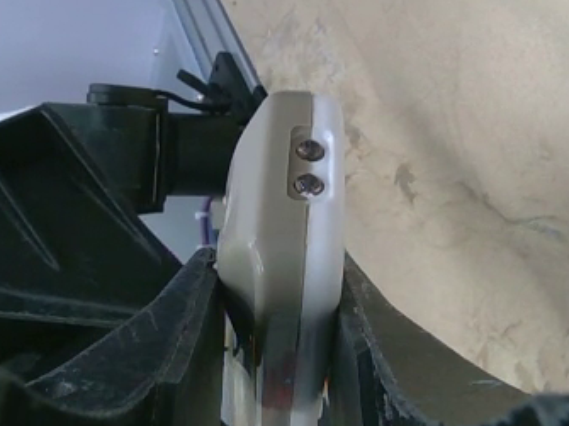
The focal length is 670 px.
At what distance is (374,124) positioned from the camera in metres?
0.374

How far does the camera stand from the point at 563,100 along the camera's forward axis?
257 millimetres

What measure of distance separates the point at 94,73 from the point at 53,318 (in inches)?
26.04

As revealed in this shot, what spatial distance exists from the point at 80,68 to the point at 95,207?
0.630 metres

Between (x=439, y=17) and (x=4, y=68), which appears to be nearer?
(x=439, y=17)

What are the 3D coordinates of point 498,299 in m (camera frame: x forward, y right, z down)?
(0.291, 0.093, 0.037)

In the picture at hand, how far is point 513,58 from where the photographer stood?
11.00 inches

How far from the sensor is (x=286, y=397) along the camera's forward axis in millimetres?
122

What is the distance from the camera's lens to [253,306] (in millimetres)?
111

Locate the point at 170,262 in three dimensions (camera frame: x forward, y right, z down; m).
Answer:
(0.173, -0.029, 0.012)

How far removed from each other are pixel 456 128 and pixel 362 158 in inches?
3.20

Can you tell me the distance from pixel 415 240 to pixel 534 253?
79 millimetres

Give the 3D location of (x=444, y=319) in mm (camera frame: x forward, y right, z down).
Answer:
(325, 77, 51)

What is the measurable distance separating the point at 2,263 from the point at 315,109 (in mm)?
95

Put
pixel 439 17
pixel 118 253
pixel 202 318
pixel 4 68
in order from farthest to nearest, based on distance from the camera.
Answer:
pixel 4 68 > pixel 439 17 > pixel 118 253 > pixel 202 318

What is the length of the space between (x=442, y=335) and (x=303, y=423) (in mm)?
213

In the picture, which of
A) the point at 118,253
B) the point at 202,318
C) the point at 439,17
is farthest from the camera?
the point at 439,17

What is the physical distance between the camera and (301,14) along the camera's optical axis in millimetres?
453

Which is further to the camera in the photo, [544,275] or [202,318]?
[544,275]

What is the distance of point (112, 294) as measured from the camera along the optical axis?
6.49 inches

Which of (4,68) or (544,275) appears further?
(4,68)

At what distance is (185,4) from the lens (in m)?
0.665

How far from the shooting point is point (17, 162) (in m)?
0.193
